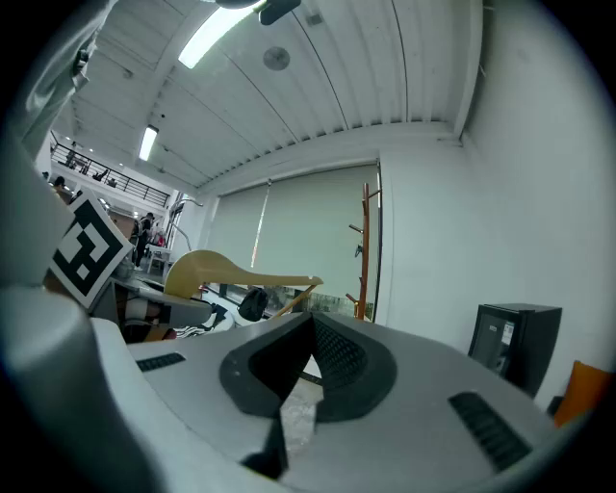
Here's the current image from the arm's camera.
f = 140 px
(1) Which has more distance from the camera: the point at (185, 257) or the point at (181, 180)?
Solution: point at (181, 180)
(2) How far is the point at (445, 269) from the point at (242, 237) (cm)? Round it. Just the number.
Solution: 287
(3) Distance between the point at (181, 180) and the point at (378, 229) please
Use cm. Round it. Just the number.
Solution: 528
